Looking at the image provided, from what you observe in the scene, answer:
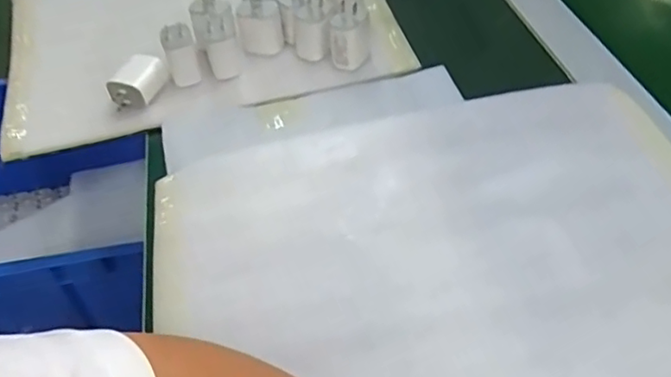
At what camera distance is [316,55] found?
61.7 cm

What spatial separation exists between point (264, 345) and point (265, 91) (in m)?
0.280

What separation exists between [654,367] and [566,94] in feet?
0.793

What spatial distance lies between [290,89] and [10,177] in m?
0.689

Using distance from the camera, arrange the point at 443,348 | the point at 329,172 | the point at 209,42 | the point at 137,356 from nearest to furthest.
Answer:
the point at 137,356 < the point at 443,348 < the point at 329,172 < the point at 209,42

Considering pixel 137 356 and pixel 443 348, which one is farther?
pixel 443 348

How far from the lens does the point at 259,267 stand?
0.436m

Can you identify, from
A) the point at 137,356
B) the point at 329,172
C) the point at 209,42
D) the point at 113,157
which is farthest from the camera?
the point at 113,157

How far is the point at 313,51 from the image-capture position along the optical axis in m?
0.615

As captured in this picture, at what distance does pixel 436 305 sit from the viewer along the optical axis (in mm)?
402

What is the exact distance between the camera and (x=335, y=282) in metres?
0.421

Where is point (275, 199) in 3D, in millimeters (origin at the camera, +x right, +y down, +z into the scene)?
(-48, 9, 475)

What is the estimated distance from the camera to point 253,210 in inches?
18.64

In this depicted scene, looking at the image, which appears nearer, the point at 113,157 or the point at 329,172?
the point at 329,172

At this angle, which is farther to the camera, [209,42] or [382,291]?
[209,42]

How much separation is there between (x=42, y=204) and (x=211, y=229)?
701 mm

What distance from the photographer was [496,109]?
519 millimetres

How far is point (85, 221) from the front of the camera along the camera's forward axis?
1042mm

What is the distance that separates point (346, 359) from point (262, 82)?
0.310 m

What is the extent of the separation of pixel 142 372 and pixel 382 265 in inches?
7.34

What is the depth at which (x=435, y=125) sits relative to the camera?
51.4 cm

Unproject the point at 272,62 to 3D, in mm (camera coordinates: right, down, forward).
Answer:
(-65, -128, 619)

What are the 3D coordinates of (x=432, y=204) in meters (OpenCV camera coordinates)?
(0.070, 0.012, 0.454)
